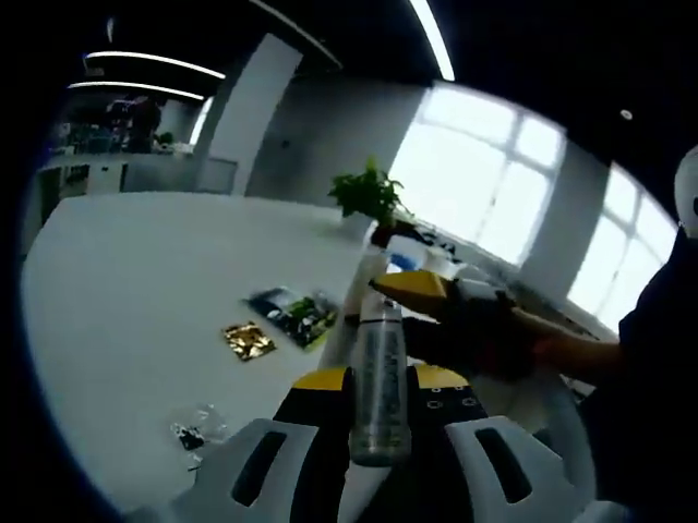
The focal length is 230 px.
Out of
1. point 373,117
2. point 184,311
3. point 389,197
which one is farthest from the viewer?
point 373,117

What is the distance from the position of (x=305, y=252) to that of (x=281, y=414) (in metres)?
0.638

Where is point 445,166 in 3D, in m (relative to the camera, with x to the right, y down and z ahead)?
(0.777, -1.085, 2.205)

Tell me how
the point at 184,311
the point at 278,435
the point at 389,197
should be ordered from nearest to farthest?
1. the point at 278,435
2. the point at 184,311
3. the point at 389,197

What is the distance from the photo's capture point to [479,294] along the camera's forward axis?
0.158m

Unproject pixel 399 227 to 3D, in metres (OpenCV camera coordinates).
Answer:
(0.148, -0.222, 1.233)

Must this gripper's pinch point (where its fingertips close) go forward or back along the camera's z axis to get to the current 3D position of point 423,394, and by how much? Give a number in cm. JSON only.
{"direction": "back", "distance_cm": 4.3}

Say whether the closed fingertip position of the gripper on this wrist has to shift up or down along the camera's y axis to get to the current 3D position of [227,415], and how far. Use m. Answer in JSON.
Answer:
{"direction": "down", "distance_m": 0.101}

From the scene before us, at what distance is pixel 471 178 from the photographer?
2.126 metres

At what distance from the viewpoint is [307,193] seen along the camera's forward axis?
2782 mm

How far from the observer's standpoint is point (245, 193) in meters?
3.121

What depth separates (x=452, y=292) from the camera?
159 millimetres

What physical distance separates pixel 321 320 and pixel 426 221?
7.098 feet

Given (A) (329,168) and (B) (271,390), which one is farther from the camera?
(A) (329,168)

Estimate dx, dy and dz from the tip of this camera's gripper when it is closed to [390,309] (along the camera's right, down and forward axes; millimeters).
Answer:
(13, -26, 10)

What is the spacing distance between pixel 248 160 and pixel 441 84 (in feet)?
8.307

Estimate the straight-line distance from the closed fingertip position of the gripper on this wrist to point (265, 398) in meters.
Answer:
0.175

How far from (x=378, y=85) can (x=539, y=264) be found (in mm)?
2806

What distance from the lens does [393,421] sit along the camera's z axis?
85mm

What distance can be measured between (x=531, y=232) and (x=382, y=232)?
175.3 centimetres

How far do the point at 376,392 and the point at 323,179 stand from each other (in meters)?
2.899

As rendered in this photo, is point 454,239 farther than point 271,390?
Yes

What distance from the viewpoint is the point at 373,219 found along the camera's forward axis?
107.6 cm

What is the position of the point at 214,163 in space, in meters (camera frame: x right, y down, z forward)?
(-1.280, -0.845, 1.409)

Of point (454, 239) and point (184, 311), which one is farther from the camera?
point (454, 239)

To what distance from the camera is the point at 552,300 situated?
188.4 cm

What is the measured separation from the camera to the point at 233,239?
0.552 meters
